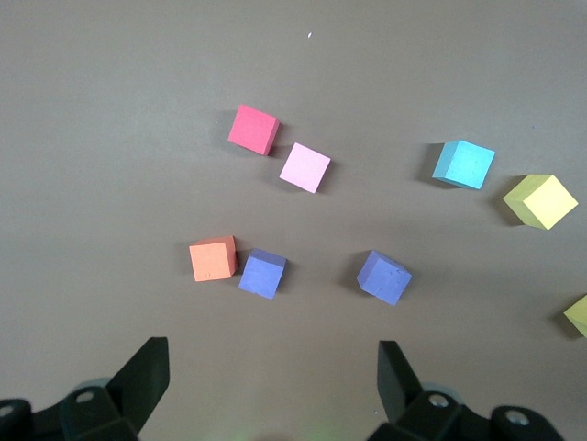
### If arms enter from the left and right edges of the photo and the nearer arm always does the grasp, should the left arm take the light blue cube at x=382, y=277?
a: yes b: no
b

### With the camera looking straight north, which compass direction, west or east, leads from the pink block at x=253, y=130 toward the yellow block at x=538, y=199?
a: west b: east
b

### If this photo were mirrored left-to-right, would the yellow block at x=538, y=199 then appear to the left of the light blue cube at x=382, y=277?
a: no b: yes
b

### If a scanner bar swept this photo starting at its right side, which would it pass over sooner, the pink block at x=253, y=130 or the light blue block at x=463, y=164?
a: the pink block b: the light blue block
b

